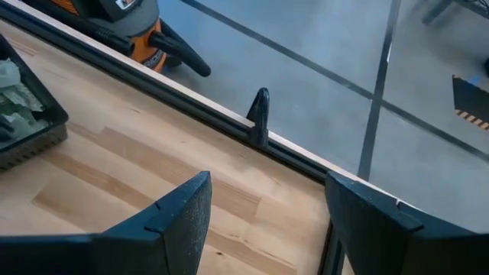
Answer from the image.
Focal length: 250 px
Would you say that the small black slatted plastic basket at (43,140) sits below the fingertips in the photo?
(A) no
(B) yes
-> (A) no
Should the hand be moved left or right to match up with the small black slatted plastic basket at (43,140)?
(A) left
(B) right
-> (A) left
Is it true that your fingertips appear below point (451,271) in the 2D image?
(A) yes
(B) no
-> (B) no
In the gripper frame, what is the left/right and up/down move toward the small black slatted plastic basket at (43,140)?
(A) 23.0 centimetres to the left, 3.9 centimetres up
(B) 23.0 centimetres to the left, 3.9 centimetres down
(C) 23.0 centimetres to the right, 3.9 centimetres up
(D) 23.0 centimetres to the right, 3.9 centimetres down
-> (B) 23.0 centimetres to the left, 3.9 centimetres down
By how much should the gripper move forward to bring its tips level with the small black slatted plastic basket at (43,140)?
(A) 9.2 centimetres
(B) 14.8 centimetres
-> (B) 14.8 centimetres
